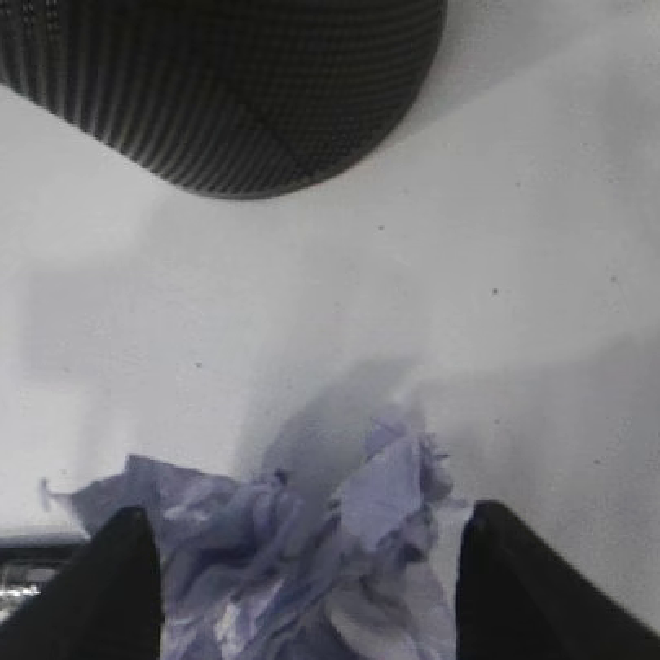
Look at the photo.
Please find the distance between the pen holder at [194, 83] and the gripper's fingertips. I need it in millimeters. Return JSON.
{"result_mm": 65}
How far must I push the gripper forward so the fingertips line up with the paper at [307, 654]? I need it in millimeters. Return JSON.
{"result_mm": 5}
